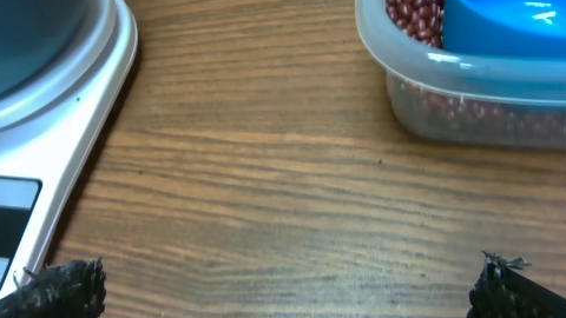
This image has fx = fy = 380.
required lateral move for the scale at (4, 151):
Left.
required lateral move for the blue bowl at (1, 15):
Left.
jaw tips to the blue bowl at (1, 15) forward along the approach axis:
100 mm.
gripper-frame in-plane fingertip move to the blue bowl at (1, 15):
128 mm to the left and 53 mm up.
